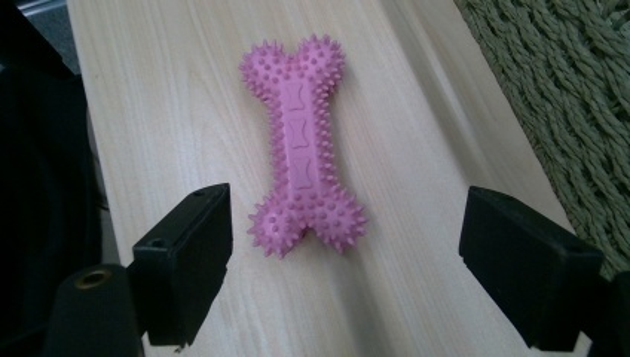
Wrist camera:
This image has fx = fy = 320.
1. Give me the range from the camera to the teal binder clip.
I don't see a teal binder clip.
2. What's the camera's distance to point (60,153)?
around 266 millimetres
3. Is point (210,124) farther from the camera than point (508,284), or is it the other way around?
point (210,124)
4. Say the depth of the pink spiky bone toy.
around 162 millimetres
